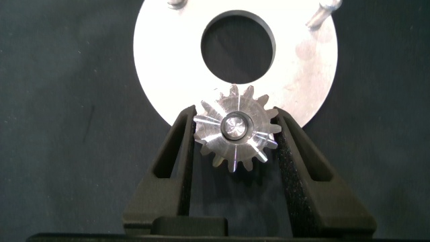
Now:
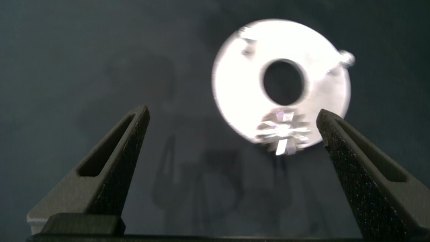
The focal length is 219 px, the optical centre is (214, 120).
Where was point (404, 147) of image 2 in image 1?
[416, 125]
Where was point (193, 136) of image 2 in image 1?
[106, 146]
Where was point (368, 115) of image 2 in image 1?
[365, 84]
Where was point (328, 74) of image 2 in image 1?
[306, 28]
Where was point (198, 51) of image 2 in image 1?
[100, 11]
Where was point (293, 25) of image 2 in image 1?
out of view
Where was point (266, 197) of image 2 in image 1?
[224, 221]
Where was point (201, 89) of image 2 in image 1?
[112, 72]
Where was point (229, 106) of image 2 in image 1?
[155, 94]
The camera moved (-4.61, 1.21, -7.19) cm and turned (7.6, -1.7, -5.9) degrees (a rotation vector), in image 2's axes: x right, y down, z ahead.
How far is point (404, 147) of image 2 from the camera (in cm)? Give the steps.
Match in image 1: (416, 125)
Lens distortion: small
With the camera's turn undone = (416, 125) rotated by (-7.6, 1.7, 5.9) degrees = (429, 177)
Disparity in y = 177 − 147 = 30 px
Pixels from centre = 177 − 120 = 57 px
Depth = (focal length × move down − pixels from centre × move ahead) ÷ disparity = (219 × 1.21 − 57 × (-7.19)) ÷ 30 = (264.99 − (-409.83)) ÷ 30 = 674.82 ÷ 30 = 22.5 cm
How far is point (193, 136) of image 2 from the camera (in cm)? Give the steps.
Match in image 1: (106, 146)
Lens distortion: small
With the camera's turn undone = (106, 146) rotated by (-7.6, 1.7, 5.9) degrees = (108, 164)
Disparity in x = 108 − 193 = -85 px
Pixels from centre = 108 − 214 = -106 px
Depth = (focal length × move right − pixels from centre × move ahead) ÷ disparity = (219 × (-4.61) − (-106) × (-7.19)) ÷ (-85) = (-1009.59 − 762.14) ÷ (-85) = -1771.73 ÷ (-85) = 20.8 cm
